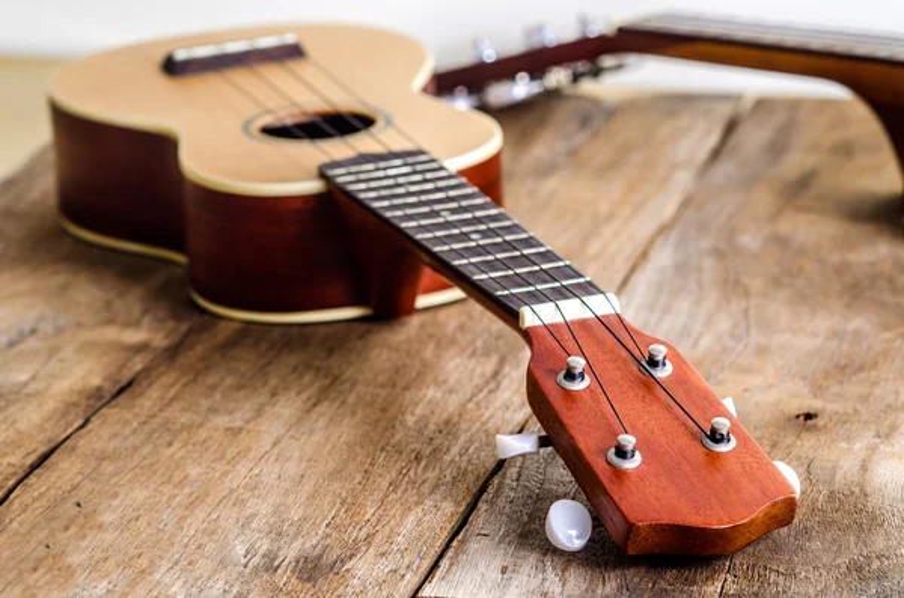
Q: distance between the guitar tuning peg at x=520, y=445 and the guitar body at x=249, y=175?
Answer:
As the crow flies, the guitar tuning peg at x=520, y=445 to the guitar body at x=249, y=175 is 8.1 inches.
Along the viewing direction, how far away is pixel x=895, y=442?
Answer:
The scene depth at pixel x=895, y=442 is 27.3 inches.
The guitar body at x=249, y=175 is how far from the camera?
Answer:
Seen from the camera, the guitar body at x=249, y=175 lies at a depth of 31.1 inches.
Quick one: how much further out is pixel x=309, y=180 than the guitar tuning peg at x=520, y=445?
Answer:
The depth of pixel x=309, y=180 minus the depth of the guitar tuning peg at x=520, y=445 comes out to 5.4 inches.
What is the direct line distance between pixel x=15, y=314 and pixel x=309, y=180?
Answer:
Straight-line distance, pixel x=15, y=314 to pixel x=309, y=180: 5.6 inches.
